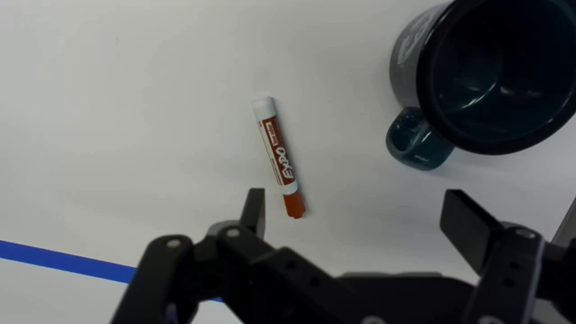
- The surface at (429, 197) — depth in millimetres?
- 315 mm, roughly.
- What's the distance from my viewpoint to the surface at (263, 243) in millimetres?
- 109 mm, roughly.
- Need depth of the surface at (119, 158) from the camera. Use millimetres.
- 318 mm or so.
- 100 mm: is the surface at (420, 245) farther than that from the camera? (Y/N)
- Y.
